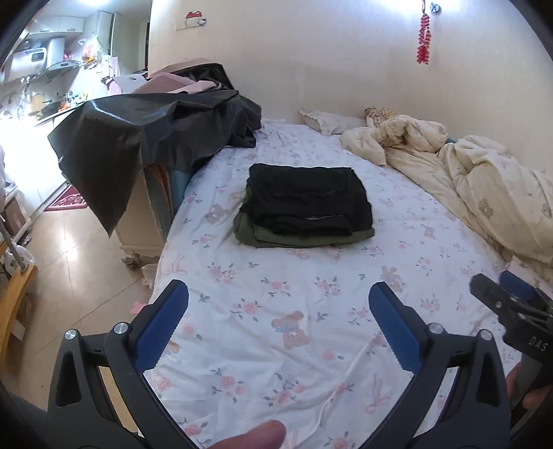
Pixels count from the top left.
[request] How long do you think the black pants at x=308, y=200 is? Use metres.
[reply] 0.277
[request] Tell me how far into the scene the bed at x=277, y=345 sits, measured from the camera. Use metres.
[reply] 0.271
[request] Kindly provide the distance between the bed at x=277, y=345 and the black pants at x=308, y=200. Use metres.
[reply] 0.310
